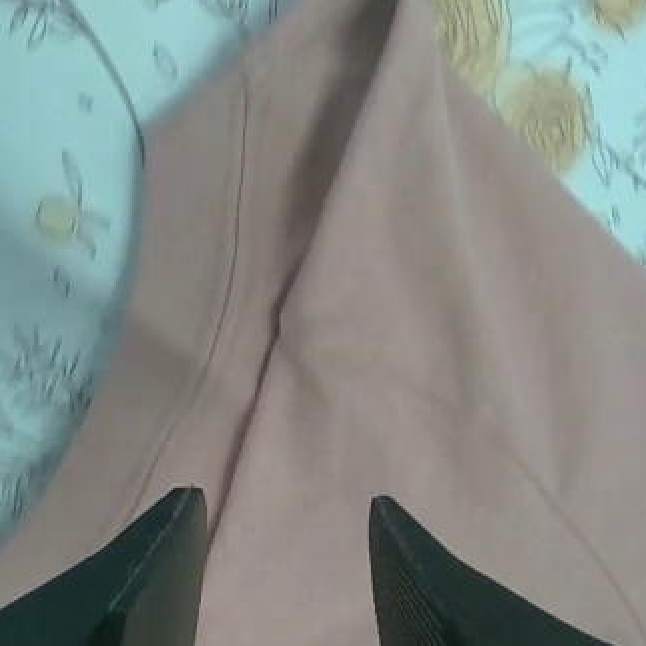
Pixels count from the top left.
How far forward must the end effector still travel before its fingertips come level with the pink cloth at pixel 380,307?
The pink cloth at pixel 380,307: 7.1 centimetres.
hmm, the pink cloth at pixel 380,307... left of my hand or right?
Right!
